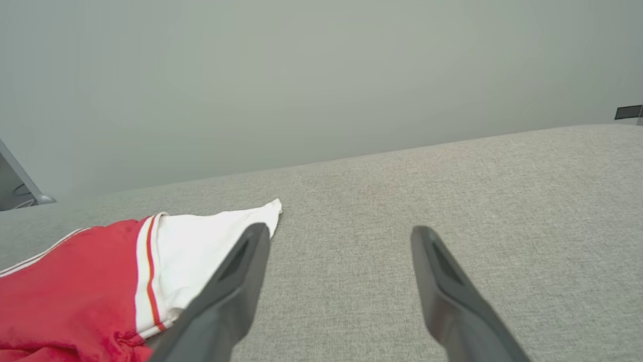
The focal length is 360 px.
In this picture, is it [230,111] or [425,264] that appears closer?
[425,264]

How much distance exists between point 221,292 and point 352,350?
14.6 cm

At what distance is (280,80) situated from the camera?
58.6 centimetres

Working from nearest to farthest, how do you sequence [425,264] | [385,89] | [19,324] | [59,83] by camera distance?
[425,264] → [19,324] → [385,89] → [59,83]

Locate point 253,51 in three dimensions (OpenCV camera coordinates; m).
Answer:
(-0.106, -0.200, 0.568)

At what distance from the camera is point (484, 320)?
0.235 feet

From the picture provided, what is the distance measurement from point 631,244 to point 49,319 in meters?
0.391

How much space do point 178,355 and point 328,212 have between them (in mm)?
260

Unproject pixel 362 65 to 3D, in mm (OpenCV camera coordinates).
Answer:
(64, -176, 557)

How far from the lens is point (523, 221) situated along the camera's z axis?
0.875 feet

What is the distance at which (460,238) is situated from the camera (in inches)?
10.32

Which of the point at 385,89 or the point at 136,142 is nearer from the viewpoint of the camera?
the point at 385,89

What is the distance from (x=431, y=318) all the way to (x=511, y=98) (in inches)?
22.13

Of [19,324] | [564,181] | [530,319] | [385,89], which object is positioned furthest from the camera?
[385,89]

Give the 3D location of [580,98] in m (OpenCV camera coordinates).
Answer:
(0.394, -0.125, 0.535)

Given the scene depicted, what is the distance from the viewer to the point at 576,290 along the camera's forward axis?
8.18 inches

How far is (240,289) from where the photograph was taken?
8.2 centimetres

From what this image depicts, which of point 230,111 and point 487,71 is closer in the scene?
point 487,71

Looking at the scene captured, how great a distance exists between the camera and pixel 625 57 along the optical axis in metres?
0.496

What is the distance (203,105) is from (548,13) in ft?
1.782

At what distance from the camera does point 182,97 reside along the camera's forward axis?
0.630 m

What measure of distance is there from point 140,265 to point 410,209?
9.01 inches

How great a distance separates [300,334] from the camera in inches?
8.49
